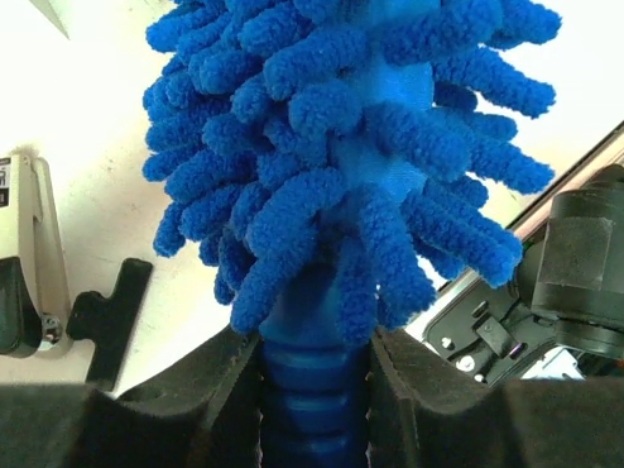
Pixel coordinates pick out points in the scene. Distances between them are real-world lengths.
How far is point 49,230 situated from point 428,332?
0.975 ft

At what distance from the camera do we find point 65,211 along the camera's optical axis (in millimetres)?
390

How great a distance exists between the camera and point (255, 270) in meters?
0.09

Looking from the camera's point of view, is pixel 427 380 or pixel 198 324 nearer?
pixel 427 380

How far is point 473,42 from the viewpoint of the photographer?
0.08 metres

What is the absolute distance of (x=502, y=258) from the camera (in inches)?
3.61

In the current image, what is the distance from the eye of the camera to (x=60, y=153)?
1.297ft

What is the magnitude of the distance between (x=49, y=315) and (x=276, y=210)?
33.4 centimetres

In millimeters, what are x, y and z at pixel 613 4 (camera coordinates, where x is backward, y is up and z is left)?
(-394, 185, -242)

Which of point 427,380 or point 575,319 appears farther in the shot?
point 575,319

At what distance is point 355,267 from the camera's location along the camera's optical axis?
0.09 meters

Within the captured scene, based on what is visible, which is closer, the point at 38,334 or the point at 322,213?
the point at 322,213

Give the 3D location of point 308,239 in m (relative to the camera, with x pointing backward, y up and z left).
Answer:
(-0.092, -0.001, 0.001)

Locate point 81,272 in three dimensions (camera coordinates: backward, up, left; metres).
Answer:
(-0.384, -0.030, 0.178)

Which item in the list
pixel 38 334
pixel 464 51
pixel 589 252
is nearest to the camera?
pixel 464 51

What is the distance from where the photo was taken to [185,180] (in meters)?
0.10

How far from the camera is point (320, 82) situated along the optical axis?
0.09m

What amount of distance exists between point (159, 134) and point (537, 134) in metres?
0.35

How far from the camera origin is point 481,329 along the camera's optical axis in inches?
14.02

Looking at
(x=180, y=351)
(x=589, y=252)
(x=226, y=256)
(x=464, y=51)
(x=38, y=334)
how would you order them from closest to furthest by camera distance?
(x=464, y=51), (x=226, y=256), (x=589, y=252), (x=38, y=334), (x=180, y=351)

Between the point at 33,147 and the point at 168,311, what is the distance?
172mm

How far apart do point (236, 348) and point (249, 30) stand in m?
0.06
